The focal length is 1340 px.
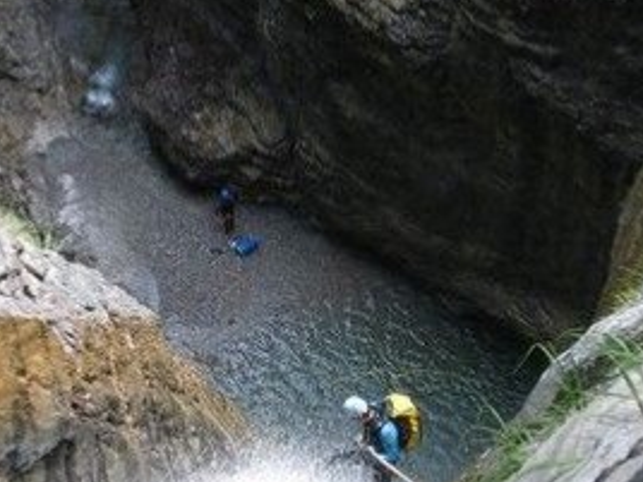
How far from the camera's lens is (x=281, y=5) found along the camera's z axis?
22.5 metres

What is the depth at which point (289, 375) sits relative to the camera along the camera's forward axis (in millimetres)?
22084

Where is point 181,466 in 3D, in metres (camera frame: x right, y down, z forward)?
(-1.48, 2.37, 13.96)

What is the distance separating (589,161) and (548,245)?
181cm

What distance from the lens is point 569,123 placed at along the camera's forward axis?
20442 millimetres

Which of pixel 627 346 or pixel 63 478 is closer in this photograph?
pixel 627 346

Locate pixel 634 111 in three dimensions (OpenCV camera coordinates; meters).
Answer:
(4.60, -1.89, 19.93)

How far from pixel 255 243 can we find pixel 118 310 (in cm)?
1059

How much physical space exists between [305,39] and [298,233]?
4.04 m

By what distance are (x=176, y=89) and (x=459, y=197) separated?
6.12m

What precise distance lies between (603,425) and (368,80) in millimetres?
17181

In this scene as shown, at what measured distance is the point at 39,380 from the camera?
11316 mm

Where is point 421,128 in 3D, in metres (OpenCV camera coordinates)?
(1.63, -1.83, 22.13)

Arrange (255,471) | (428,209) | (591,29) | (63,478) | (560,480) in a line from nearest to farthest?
(560,480)
(63,478)
(255,471)
(591,29)
(428,209)

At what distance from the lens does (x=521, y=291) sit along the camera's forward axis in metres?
22.9

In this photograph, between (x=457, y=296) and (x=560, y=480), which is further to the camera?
(x=457, y=296)

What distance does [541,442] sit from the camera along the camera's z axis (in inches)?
238

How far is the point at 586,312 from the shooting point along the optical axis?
22.2 meters

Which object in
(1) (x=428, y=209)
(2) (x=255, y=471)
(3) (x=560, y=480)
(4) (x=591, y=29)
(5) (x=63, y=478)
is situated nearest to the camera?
(3) (x=560, y=480)

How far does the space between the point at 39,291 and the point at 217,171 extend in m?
12.8

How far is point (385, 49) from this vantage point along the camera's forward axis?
69.2 feet

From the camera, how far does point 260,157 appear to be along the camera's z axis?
966 inches

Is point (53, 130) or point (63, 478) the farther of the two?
point (53, 130)
